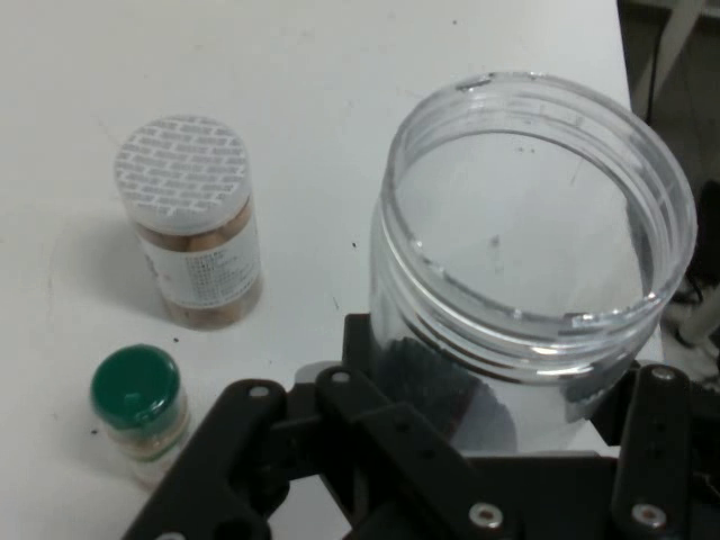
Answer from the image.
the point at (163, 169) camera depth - 33.1 cm
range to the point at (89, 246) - 44.2 cm
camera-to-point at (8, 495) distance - 35.8 cm
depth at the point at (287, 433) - 13.5 cm
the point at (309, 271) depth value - 44.3 cm
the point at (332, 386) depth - 14.0 cm
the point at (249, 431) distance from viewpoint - 12.4 cm
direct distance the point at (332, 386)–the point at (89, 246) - 34.8 cm
